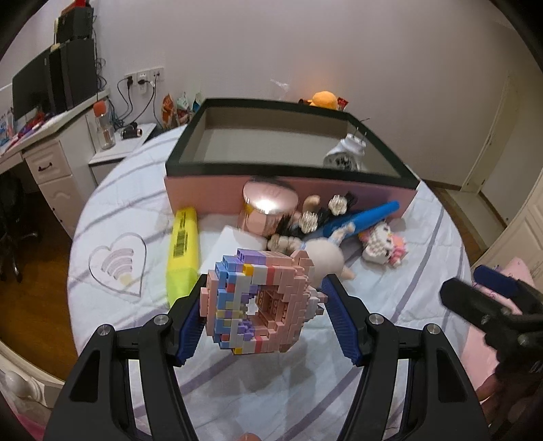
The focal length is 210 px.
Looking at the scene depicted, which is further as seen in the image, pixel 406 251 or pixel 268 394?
pixel 406 251

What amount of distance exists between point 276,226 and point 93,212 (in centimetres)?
21.5

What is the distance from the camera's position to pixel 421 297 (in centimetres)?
16.2

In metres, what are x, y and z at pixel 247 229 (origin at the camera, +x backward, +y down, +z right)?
(-0.172, 0.007, -0.020)

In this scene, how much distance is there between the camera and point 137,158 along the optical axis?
0.264 metres

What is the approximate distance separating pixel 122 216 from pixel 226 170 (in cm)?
12.8

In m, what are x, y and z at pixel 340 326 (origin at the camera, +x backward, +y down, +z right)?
(-0.084, 0.048, 0.032)

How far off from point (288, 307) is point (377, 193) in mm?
179

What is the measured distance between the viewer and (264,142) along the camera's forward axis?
325mm

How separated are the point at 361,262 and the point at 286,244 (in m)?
0.085

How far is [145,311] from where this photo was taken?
0.128m

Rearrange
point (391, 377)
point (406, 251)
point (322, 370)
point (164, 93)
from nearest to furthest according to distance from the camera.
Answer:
point (391, 377)
point (322, 370)
point (406, 251)
point (164, 93)

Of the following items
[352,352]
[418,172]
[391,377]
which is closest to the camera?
[391,377]

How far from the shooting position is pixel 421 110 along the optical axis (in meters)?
1.210

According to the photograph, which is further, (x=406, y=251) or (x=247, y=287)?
(x=406, y=251)

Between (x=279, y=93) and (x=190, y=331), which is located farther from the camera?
(x=279, y=93)

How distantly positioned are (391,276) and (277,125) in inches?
12.74

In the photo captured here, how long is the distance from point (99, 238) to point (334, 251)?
22.5cm

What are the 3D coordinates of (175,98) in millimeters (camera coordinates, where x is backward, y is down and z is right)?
(-965, -702, -542)

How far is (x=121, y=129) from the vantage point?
94.1 cm

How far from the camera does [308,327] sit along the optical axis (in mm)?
140

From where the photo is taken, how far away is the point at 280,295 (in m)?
0.092

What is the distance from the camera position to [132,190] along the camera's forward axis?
0.215 meters
